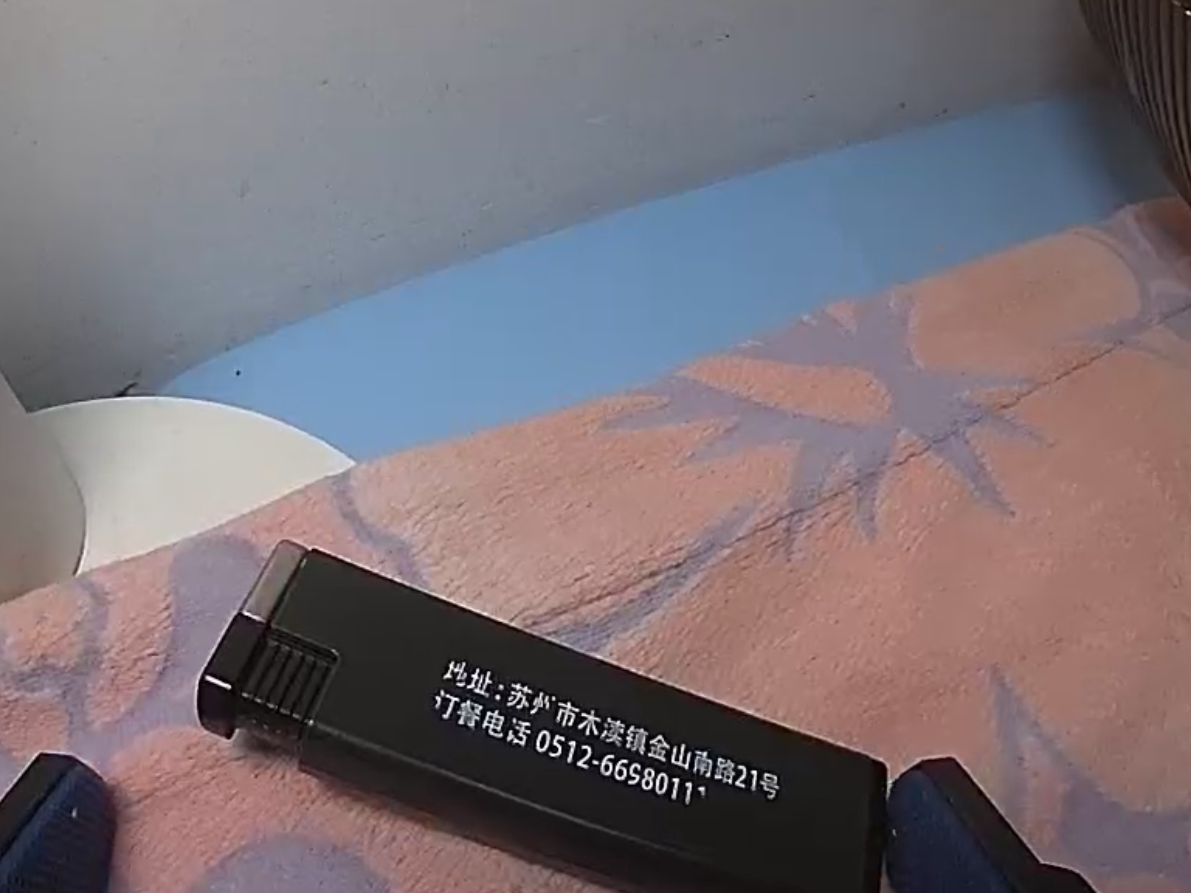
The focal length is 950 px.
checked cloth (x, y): not found
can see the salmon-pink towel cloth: yes
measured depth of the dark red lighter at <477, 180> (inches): dark red lighter not visible
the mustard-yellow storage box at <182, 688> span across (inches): not found
